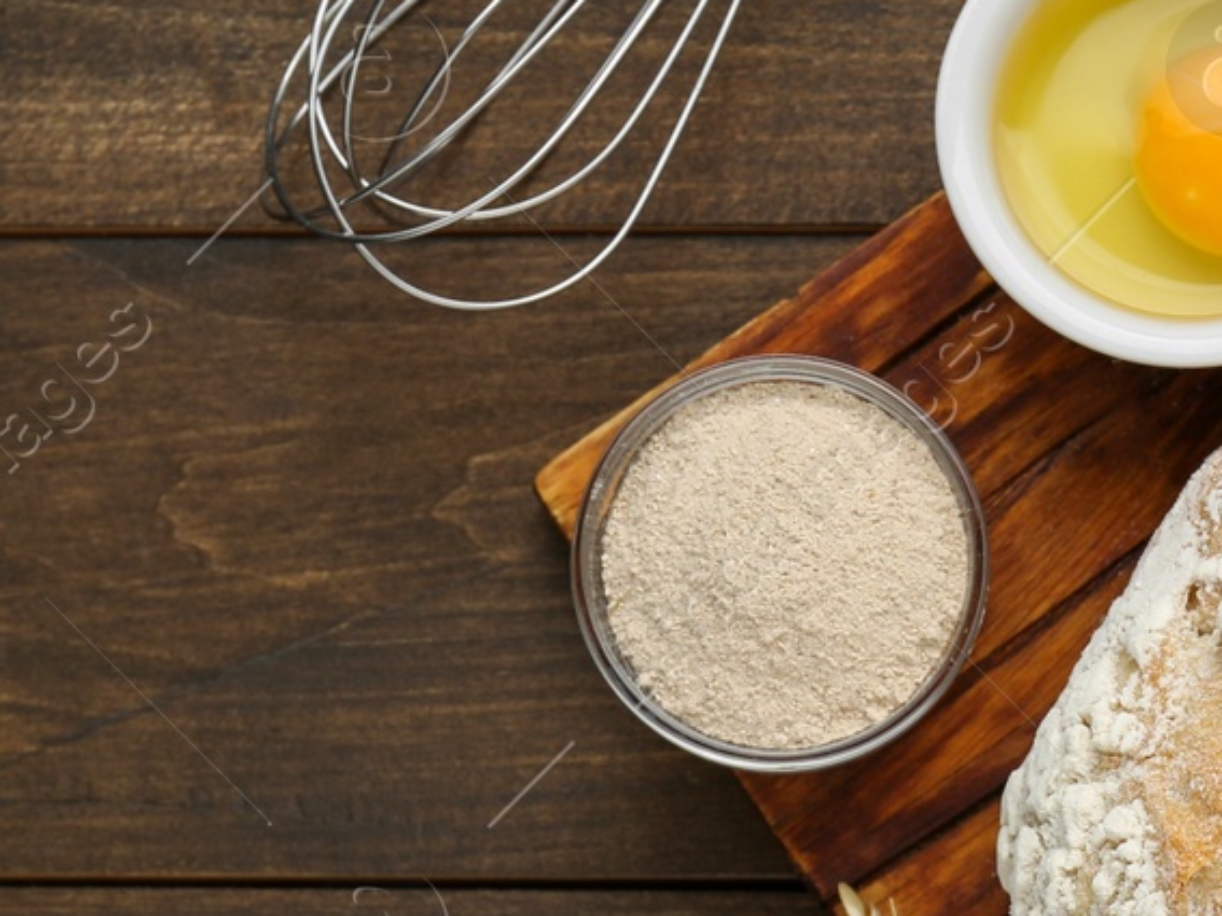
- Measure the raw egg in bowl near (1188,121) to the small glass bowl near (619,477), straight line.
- 126 mm
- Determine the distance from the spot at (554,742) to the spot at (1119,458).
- 129 mm
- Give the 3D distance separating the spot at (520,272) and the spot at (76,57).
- 105 mm
